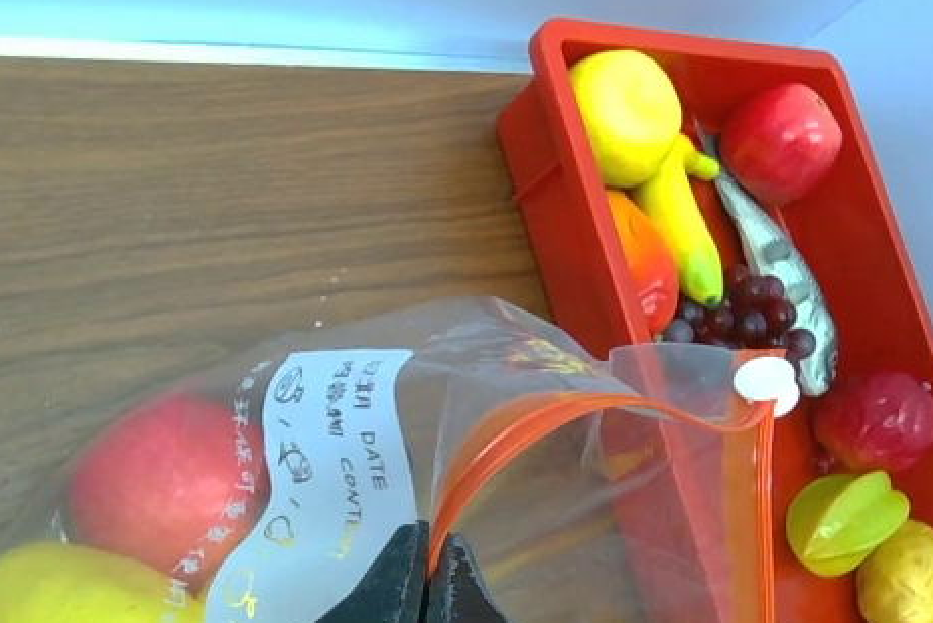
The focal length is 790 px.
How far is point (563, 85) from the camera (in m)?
0.410
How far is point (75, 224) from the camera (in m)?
0.343
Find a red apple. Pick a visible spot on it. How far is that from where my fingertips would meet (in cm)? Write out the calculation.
Where the fingertips would meet: at (433, 545), depth ~ 14.8 cm
Red apple: at (778, 142), depth ~ 53.2 cm
Ahead = object depth - fingertip depth = 53.2 - 14.8 = 38.4 cm
Right of the fingertips ~ 21.4 cm
Down from the fingertips ~ -21.1 cm
Distance = sqrt(ahead**2 + right**2 + down**2) = sqrt(38.4**2 + 21.4**2 + (-21.1)**2) = 48.8 cm
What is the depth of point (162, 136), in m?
0.373
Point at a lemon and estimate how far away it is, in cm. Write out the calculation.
Pixel: (627, 97)
Edge pixels: (612, 50), (651, 173)
Size in pixels = sqrt((651 - 612)**2 + (173 - 50)**2) = 129 px
Actual size ~ 6.9 cm
Depth = focal length * actual size / size in pixels = 790 * 6.9 / 129 = 42.3 cm
